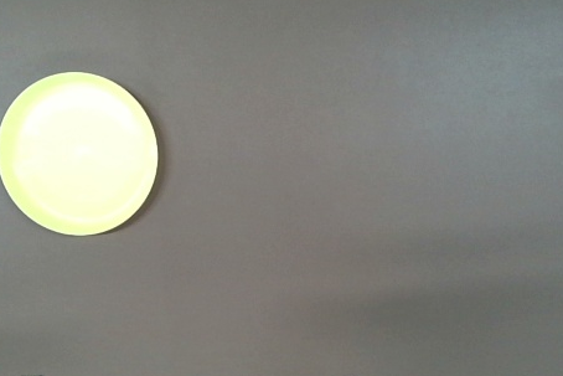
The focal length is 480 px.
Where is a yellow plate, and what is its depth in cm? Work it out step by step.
Location: (76, 137)
Edges: (77, 72), (77, 235)
Size in the image = 235 − 72 = 163 px
Real size ≈ 18.6 cm
Depth = focal length × real size ÷ size in the image = 480 × 18.6 ÷ 163 = 54.8 cm
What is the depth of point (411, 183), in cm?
55.9
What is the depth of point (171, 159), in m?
0.562
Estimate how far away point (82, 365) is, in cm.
58.9
